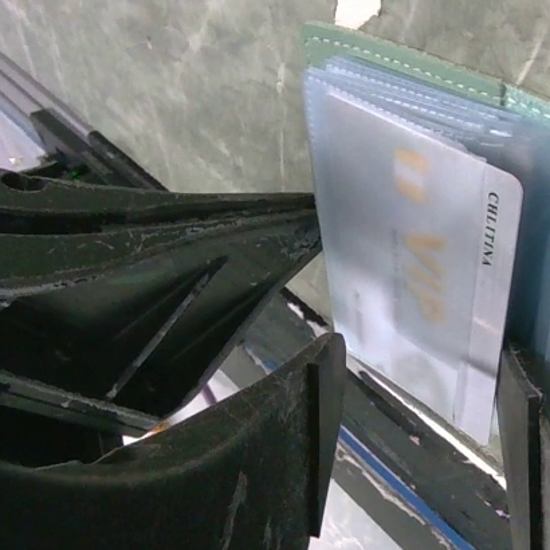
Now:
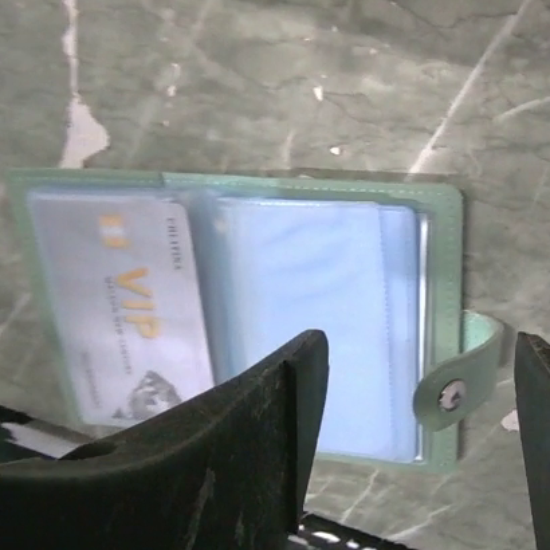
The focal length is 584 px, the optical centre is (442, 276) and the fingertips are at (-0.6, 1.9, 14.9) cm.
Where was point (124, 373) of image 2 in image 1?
[391, 338]
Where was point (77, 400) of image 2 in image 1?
[344, 339]
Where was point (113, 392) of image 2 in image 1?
[383, 348]
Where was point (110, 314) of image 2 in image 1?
[389, 271]
